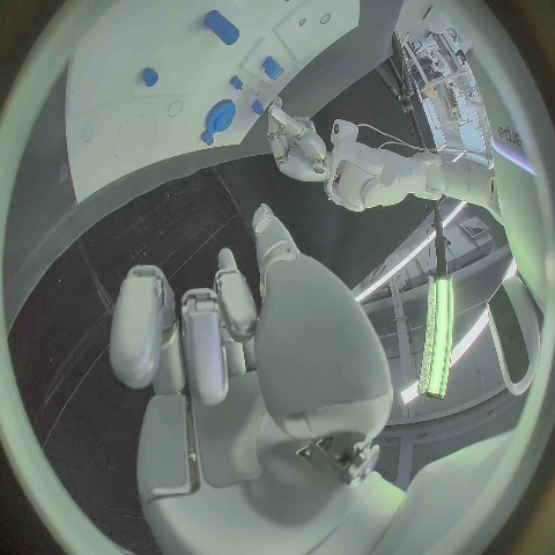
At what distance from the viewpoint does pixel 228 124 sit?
0.769 feet

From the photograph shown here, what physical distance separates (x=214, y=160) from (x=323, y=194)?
32.52 inches

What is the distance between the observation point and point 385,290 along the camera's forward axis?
2.767 m

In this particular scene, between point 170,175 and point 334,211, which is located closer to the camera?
point 170,175

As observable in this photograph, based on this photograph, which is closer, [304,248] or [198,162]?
[198,162]

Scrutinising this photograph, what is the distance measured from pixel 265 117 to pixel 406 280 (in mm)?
3765

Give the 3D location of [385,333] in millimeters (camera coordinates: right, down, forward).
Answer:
(1999, 795, 2259)

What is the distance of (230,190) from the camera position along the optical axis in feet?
3.260

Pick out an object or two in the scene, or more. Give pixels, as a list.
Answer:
- board (116, 93)

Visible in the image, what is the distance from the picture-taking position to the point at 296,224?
1102mm

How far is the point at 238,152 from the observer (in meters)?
0.433

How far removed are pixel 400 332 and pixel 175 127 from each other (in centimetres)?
283.3

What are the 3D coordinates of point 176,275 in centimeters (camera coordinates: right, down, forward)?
(-49.1, -0.7, 71.1)

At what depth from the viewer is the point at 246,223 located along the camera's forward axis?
110.9cm

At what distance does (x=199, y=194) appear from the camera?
0.794 meters

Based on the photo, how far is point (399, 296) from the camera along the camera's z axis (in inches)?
84.43

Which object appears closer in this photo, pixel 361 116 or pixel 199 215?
pixel 361 116

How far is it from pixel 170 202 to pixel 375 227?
1388 mm
